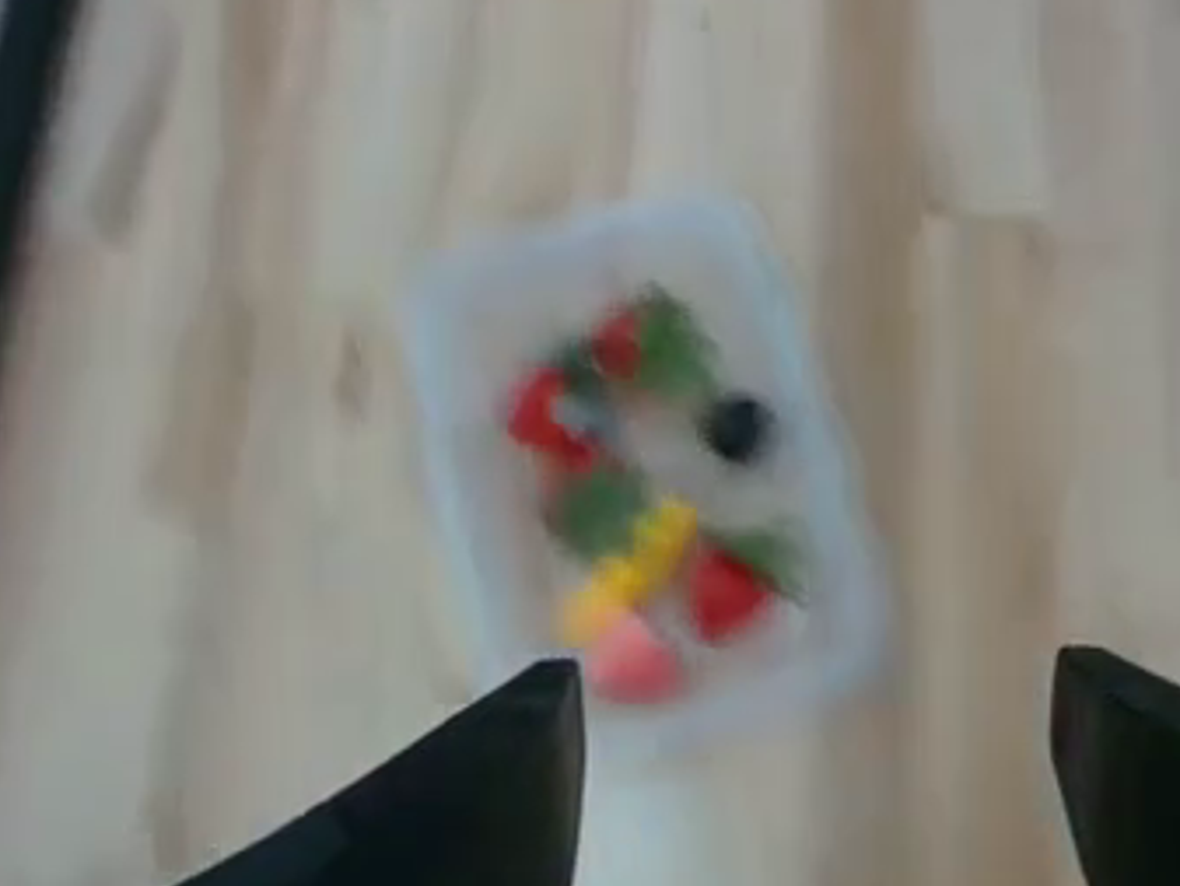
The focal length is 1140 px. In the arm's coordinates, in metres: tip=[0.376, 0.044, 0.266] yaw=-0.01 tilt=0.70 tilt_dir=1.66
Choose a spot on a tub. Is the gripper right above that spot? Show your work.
Tub: pixel (642, 478)
Going straight down, the gripper lands at: (819, 855)
Offset right in the image: about -0.055 m
Offset up in the image: about 0.122 m
Image right, in the arm's axes = (cos(yaw), sin(yaw)) = (cos(-0.01), sin(-0.01)) = (1.000, -0.010)
Image up, in the arm's axes = (-sin(yaw), cos(yaw)) = (0.010, 1.000)
Move = offset right * image right + offset up * image up = -0.055 * (1.000, -0.010) + 0.122 * (0.010, 1.000) = (-0.054, 0.123) m
Target = tip + move = (0.376, 0.044) + (-0.054, 0.123) = (0.322, 0.167) m
Distance to move = sqrt((-0.054)^2 + 0.123^2) = 0.134 m
Lined up (within 0.02 m)? 0.134 >= 0.02, so no
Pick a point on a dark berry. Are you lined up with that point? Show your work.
Dark berry: pixel (740, 421)
Going straight down, the gripper lands at: (819, 855)
Offset right in the image: about -0.022 m
Offset up in the image: about 0.147 m
Image right, in the arm's axes = (cos(yaw), sin(yaw)) = (cos(-0.01), sin(-0.01)) = (1.000, -0.010)
Image up, in the arm's axes = (-sin(yaw), cos(yaw)) = (0.010, 1.000)
Move = offset right * image right + offset up * image up = -0.022 * (1.000, -0.010) + 0.147 * (0.010, 1.000) = (-0.021, 0.147) m
Target = tip + move = (0.376, 0.044) + (-0.021, 0.147) = (0.355, 0.191) m
Distance to move = sqrt((-0.021)^2 + 0.147^2) = 0.148 m
Lined up (within 0.02 m)? 0.148 >= 0.02, so no
